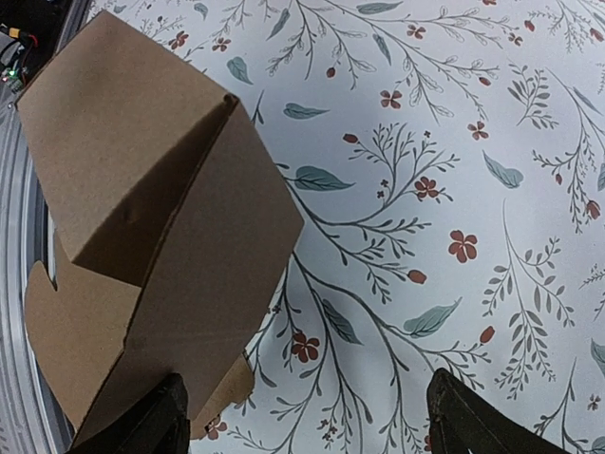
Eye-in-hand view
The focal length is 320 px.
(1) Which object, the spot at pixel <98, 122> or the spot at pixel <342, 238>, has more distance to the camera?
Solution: spot at pixel <342, 238>
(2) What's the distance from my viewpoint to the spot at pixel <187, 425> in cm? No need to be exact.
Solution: 9
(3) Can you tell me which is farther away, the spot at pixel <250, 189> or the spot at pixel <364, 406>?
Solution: spot at pixel <364, 406>
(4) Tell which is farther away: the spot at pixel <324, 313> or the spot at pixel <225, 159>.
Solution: spot at pixel <324, 313>
